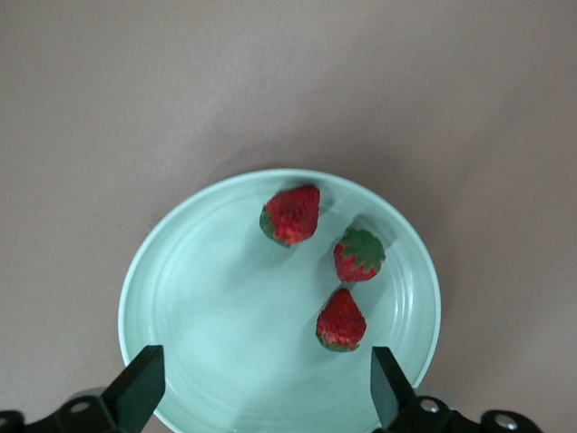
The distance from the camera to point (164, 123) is 8.3 inches.
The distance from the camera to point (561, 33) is 8.6 inches.
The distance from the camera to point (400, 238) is 8.6 inches.
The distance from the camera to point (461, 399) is 10.4 inches.
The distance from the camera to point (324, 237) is 8.9 inches.
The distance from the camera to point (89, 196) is 8.5 inches.
